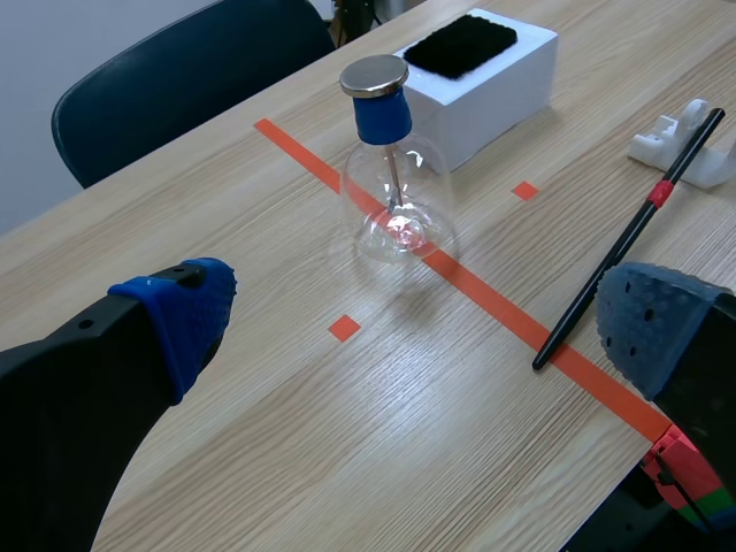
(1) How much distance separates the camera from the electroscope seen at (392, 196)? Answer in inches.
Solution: 14.1 inches
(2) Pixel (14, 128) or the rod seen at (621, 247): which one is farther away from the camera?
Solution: pixel (14, 128)
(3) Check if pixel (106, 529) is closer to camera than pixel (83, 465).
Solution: no
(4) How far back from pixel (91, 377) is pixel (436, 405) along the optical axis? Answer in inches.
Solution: 9.6 inches
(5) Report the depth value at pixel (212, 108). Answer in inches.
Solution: 25.0 inches
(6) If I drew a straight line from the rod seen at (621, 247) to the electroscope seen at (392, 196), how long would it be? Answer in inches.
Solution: 7.2 inches
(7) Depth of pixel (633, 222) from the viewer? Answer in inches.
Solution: 13.9 inches
